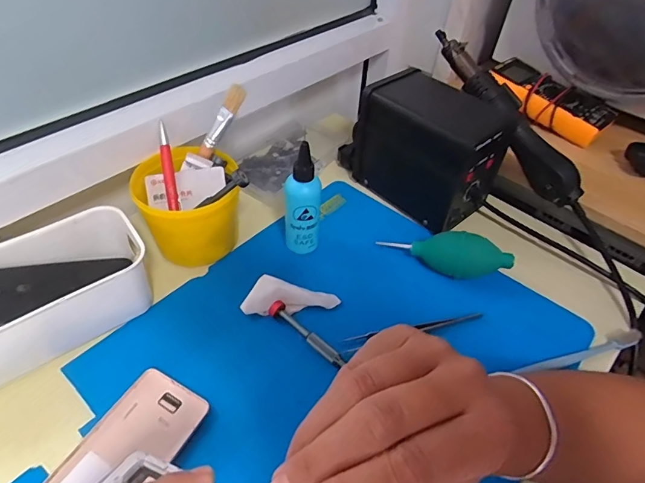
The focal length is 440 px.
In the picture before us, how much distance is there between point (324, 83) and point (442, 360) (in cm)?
58.1

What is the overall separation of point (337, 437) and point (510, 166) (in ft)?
1.59

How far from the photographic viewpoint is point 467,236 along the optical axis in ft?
1.56

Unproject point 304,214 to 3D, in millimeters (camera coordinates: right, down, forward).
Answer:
(-19, -29, 457)

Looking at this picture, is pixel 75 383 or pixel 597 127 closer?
pixel 75 383

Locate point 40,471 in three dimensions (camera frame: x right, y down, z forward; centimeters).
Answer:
(-21.8, 17.7, 33.5)

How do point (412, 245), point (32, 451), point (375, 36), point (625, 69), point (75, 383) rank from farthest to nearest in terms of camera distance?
point (375, 36) > point (625, 69) > point (412, 245) > point (75, 383) > point (32, 451)

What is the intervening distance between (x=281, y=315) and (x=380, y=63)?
1.625 feet

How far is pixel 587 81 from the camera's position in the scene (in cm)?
61.3

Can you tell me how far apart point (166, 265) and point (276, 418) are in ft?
0.69

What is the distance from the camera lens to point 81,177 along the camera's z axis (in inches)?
19.73

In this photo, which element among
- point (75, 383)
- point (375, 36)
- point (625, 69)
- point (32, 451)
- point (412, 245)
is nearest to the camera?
point (32, 451)

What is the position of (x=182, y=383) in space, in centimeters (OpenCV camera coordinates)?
(-12.3, 12.5, 38.4)

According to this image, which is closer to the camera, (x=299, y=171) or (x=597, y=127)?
(x=299, y=171)

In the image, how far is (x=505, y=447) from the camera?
18.1cm

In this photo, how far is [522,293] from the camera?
47.5 centimetres

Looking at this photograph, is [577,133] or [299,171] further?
[577,133]

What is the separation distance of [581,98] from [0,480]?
78.4 cm

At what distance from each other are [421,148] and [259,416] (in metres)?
0.32

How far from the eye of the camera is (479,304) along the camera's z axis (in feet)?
1.51

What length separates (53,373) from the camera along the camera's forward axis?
391mm

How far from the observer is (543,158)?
504 millimetres

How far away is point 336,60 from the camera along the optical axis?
0.67 m
